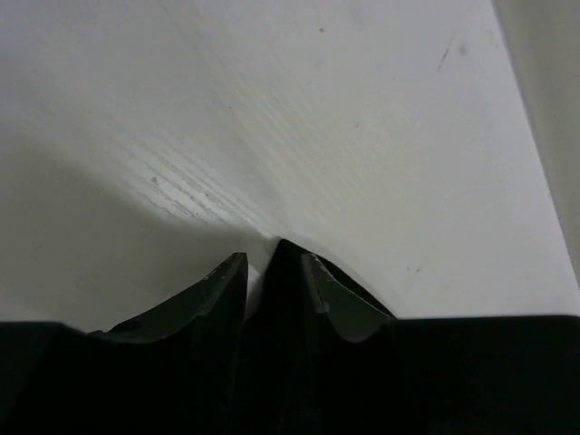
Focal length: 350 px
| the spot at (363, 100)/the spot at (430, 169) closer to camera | the spot at (363, 100) |
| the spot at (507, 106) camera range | 27.4 centimetres |
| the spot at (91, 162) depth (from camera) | 11.6 centimetres |
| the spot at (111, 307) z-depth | 12.8 centimetres |
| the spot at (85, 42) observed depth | 11.0 centimetres |
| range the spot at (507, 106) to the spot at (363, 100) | 16.4 centimetres |
